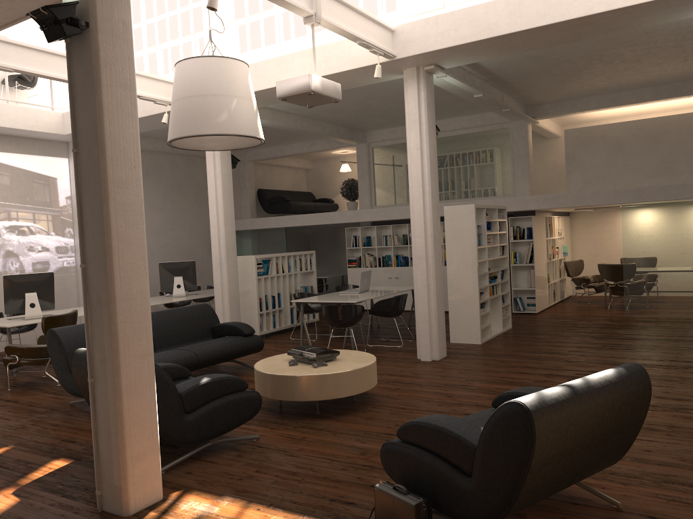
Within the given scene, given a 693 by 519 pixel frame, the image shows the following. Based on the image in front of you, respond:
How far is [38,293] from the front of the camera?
11693 mm

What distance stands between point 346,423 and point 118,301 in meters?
3.29

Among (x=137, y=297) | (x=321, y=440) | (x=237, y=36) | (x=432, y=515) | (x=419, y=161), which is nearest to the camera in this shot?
(x=432, y=515)

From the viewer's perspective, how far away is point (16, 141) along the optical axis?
14.2 m

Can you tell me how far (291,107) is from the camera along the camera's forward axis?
14167mm

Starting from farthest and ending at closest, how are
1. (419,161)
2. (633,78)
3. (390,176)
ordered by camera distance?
(390,176), (633,78), (419,161)

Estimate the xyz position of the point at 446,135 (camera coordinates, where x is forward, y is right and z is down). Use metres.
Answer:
(16.76, 2.81, -3.47)

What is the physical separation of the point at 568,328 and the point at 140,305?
1016 centimetres

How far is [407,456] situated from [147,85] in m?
9.34

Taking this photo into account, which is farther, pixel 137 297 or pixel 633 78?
pixel 633 78

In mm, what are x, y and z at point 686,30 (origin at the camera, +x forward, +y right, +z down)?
(9986, 5658, -3812)

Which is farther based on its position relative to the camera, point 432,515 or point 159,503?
point 159,503

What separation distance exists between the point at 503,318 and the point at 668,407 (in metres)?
5.84

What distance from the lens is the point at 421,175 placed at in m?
10.2

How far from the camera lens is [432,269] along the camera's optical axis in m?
10.2

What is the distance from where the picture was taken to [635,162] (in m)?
14.7

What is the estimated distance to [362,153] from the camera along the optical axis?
18101mm

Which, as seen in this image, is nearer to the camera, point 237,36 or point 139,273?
point 139,273

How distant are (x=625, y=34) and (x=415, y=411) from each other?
287 inches

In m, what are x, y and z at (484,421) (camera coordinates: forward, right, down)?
(4.97, 1.15, 1.34)

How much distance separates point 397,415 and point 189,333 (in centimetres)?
449

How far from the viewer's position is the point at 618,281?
15.1 meters

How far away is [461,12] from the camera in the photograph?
892 centimetres
